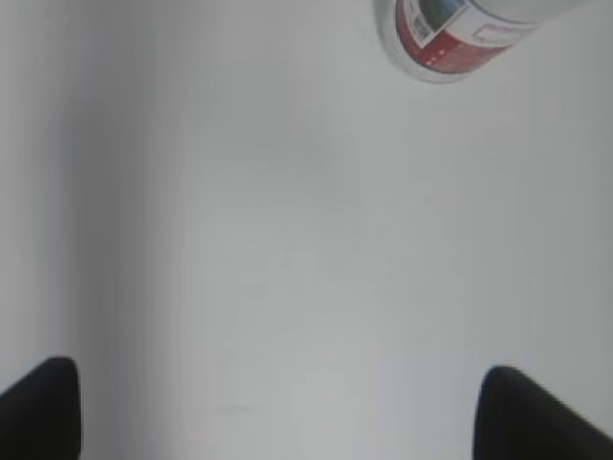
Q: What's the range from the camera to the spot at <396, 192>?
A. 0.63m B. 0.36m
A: B.
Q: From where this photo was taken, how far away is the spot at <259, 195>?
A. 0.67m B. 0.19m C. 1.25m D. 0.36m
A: D.
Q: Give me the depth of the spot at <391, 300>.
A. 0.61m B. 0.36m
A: B.
